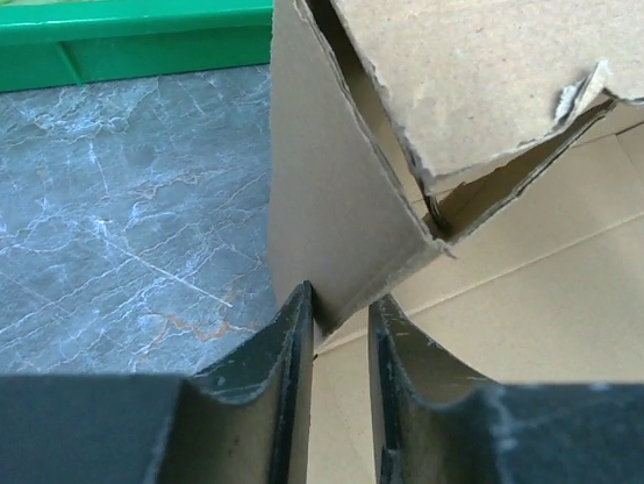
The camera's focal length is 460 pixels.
Estimate the distance from the camera to the point at (240, 292). Tell me briefly.
The depth is 24.2cm.

Which is further off, the point at (181, 337) or the point at (392, 237)? Tell me briefly.
It would be the point at (181, 337).

distance from camera to the point at (555, 265)? Tell me briefly.
It's about 27.3cm away.

What's the distance to the point at (58, 293) from the camera position? Tell me briefly.
It's about 22.9cm away.

Are the camera and the point at (502, 85) separated by more than 4cm?
Yes.

Estimate how far from the lens the point at (434, 333) is. Tell me briefly.
25.0cm from the camera.

